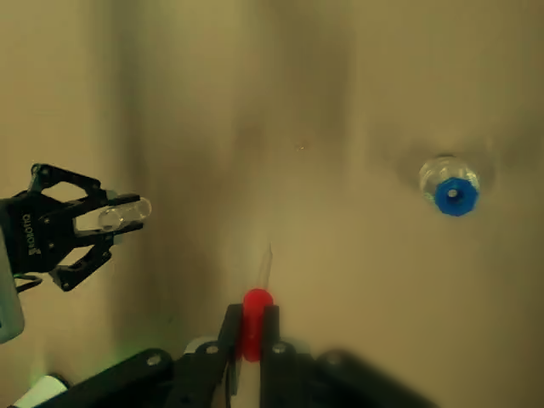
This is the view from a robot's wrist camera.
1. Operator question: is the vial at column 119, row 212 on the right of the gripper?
No
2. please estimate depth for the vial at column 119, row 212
The camera is 374 millimeters from the vial at column 119, row 212.
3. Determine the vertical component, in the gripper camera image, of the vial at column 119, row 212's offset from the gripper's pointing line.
Estimate: 21 millimeters up.
